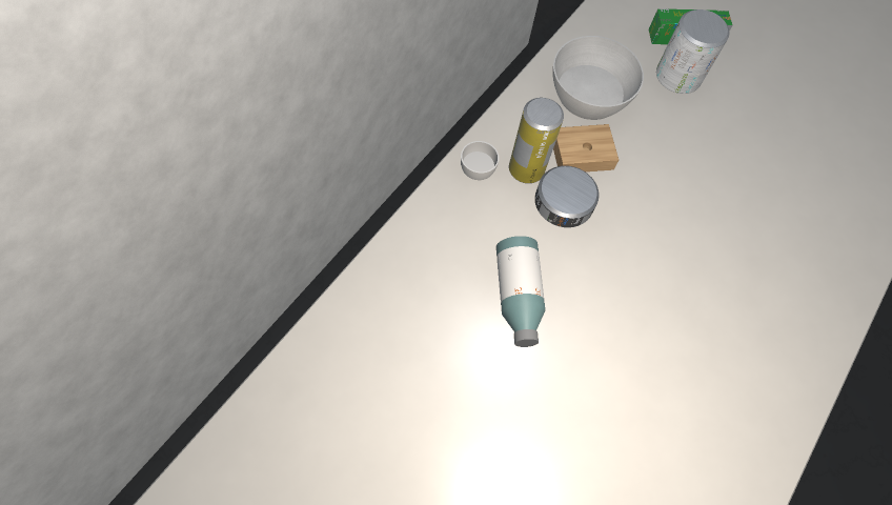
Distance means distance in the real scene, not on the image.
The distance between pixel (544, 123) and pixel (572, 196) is 12.2 centimeters.
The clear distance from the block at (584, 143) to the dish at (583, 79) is 1.5 centimeters.
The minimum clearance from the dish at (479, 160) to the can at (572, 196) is 6.4 centimeters.
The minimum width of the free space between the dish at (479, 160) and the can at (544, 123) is 1.7 centimeters.
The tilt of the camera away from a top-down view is 27 deg.
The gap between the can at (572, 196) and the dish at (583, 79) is 9.7 centimeters.
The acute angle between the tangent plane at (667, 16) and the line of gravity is 90 deg.
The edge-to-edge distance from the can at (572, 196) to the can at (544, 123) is 0.5 centimeters.
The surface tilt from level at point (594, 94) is 0 deg.
